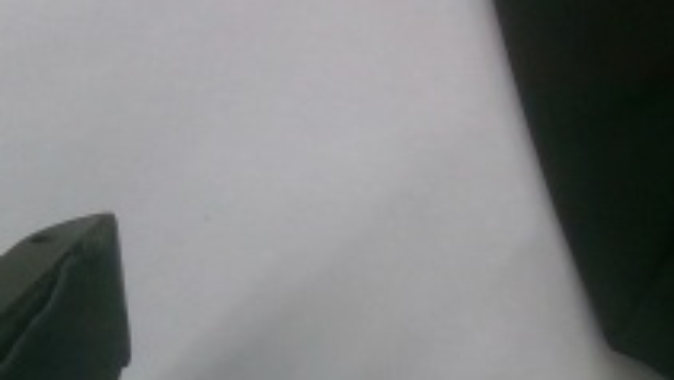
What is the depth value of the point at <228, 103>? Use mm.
169 mm.
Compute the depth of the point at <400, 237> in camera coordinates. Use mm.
159 mm.
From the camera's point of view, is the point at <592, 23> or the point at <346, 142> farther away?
The point at <592, 23>.
